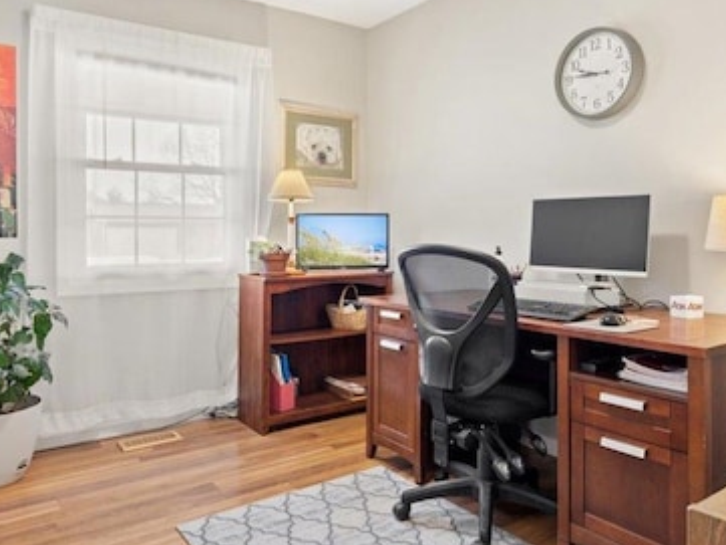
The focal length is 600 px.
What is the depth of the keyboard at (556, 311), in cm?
223.6
